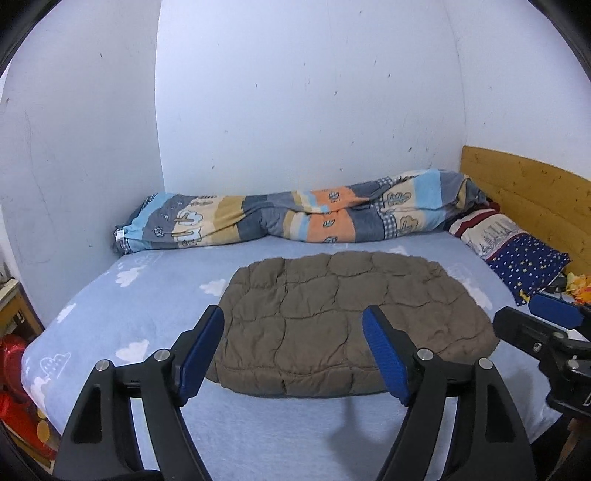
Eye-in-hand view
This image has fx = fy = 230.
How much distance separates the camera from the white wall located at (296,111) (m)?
Roughly 1.077 meters.
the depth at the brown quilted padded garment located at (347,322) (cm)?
Depth: 32.9 centimeters.
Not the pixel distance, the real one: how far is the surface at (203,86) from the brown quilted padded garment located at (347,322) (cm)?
Estimated: 138.6 centimeters.
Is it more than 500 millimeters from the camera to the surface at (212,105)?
Yes.
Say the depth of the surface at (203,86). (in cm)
Its depth is about 99.6 centimeters.
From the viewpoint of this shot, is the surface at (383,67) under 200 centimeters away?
Yes.
